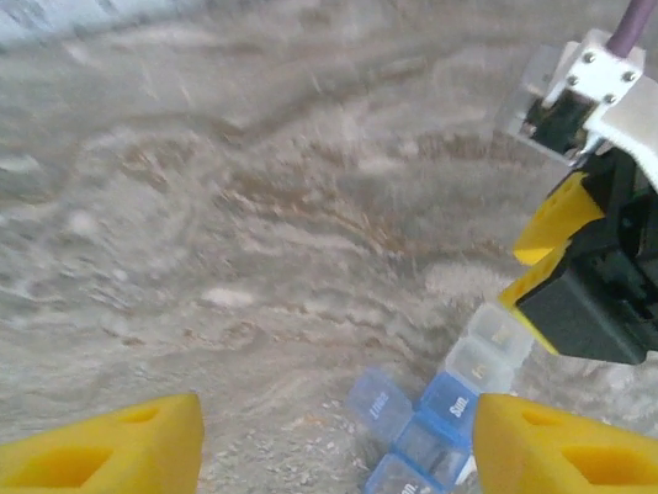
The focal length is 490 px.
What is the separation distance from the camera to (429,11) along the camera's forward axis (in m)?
0.472

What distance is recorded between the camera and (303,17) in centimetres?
44.3

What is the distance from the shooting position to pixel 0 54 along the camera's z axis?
0.376 metres

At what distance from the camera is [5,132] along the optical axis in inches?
13.63

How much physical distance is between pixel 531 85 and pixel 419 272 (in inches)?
7.29

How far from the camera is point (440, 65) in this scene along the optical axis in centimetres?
44.1

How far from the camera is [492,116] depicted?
1.385ft

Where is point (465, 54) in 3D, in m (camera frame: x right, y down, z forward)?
(0.129, -0.182, 0.452)

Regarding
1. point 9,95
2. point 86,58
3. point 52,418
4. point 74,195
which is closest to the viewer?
point 52,418

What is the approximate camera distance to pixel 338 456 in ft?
0.935

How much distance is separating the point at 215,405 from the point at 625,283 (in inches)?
8.81

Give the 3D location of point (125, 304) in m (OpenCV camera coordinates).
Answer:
(-0.129, 0.036, 0.305)

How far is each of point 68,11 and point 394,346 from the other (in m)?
0.365

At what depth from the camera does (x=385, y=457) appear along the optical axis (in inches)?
10.56

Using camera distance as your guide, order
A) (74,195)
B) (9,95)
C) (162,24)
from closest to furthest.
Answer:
1. (74,195)
2. (9,95)
3. (162,24)

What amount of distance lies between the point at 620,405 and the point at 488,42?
0.340 m

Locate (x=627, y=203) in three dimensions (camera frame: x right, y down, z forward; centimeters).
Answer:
(12.1, -1.7, 19.3)

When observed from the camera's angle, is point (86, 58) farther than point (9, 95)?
Yes

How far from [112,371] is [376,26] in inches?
14.57

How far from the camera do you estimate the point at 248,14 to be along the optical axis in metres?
0.434

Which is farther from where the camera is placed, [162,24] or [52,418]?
[162,24]

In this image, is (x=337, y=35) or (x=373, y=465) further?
(x=337, y=35)

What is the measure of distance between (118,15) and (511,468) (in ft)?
1.488
